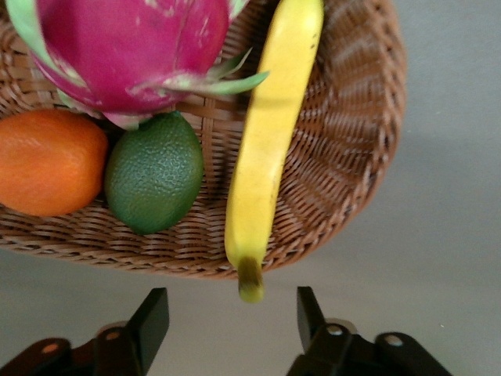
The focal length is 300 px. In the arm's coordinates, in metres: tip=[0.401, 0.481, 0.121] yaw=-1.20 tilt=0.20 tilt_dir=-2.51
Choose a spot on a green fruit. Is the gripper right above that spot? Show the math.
Green fruit: at (154, 171)
Where the gripper would land: (232, 254)
Offset right in the image ~ -0.049 m
Offset up in the image ~ 0.058 m
Image right, in the arm's axes = (cos(yaw), sin(yaw)) = (cos(-1.20), sin(-1.20)) = (0.362, -0.932)
Image up, in the arm's axes = (-sin(yaw), cos(yaw)) = (0.932, 0.362)
Move = offset right * image right + offset up * image up = -0.049 * (0.362, -0.932) + 0.058 * (0.932, 0.362) = (0.036, 0.067) m
New position = tip + move = (0.401, 0.481) + (0.036, 0.067) = (0.437, 0.548) m
Distance to move = sqrt(0.036**2 + 0.067**2) = 0.076 m
Lined up (within 0.02 m)? 0.076 >= 0.02, so no
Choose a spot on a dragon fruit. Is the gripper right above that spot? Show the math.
Dragon fruit: at (133, 46)
Where the gripper would land: (232, 254)
Offset right in the image ~ -0.042 m
Offset up in the image ~ 0.128 m
Image right, in the arm's axes = (cos(yaw), sin(yaw)) = (cos(-1.20), sin(-1.20)) = (0.362, -0.932)
Image up, in the arm's axes = (-sin(yaw), cos(yaw)) = (0.932, 0.362)
Move = offset right * image right + offset up * image up = -0.042 * (0.362, -0.932) + 0.128 * (0.932, 0.362) = (0.104, 0.085) m
New position = tip + move = (0.401, 0.481) + (0.104, 0.085) = (0.505, 0.566) m
Distance to move = sqrt(0.104**2 + 0.085**2) = 0.134 m
Lined up (within 0.02 m)? 0.134 >= 0.02, so no
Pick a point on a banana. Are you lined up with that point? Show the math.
Banana: at (275, 133)
Where the gripper would land: (232, 254)
Offset right in the image ~ 0.030 m
Offset up in the image ~ 0.081 m
Image right, in the arm's axes = (cos(yaw), sin(yaw)) = (cos(-1.20), sin(-1.20)) = (0.362, -0.932)
Image up, in the arm's axes = (-sin(yaw), cos(yaw)) = (0.932, 0.362)
Move = offset right * image right + offset up * image up = 0.030 * (0.362, -0.932) + 0.081 * (0.932, 0.362) = (0.086, 0.001) m
New position = tip + move = (0.401, 0.481) + (0.086, 0.001) = (0.487, 0.482) m
Distance to move = sqrt(0.086**2 + 0.001**2) = 0.086 m
Lined up (within 0.02 m)? 0.086 >= 0.02, so no
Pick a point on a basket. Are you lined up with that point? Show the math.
Basket: at (357, 150)
Where the gripper would land: (232, 254)
Offset right in the image ~ 0.089 m
Offset up in the image ~ 0.067 m
Image right, in the arm's axes = (cos(yaw), sin(yaw)) = (cos(-1.20), sin(-1.20)) = (0.362, -0.932)
Image up, in the arm's axes = (-sin(yaw), cos(yaw)) = (0.932, 0.362)
Move = offset right * image right + offset up * image up = 0.089 * (0.362, -0.932) + 0.067 * (0.932, 0.362) = (0.095, -0.059) m
New position = tip + move = (0.401, 0.481) + (0.095, -0.059) = (0.496, 0.422) m
Distance to move = sqrt(0.095**2 + (-0.059)**2) = 0.112 m
Lined up (within 0.02 m)? 0.112 >= 0.02, so no
